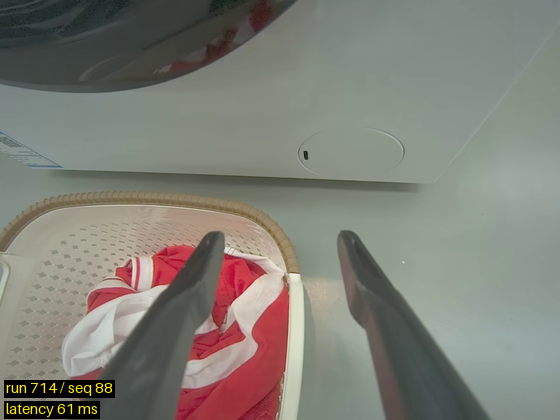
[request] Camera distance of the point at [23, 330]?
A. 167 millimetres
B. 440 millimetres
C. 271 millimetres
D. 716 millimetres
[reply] C. 271 millimetres
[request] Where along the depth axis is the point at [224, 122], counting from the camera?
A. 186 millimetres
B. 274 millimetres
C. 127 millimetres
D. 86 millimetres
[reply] B. 274 millimetres
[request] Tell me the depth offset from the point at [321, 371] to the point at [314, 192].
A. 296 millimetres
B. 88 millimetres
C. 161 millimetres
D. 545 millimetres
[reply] B. 88 millimetres
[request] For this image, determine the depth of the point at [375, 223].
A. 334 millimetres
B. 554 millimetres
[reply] A. 334 millimetres
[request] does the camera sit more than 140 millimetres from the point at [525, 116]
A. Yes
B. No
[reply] A. Yes
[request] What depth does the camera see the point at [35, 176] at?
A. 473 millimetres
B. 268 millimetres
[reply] A. 473 millimetres
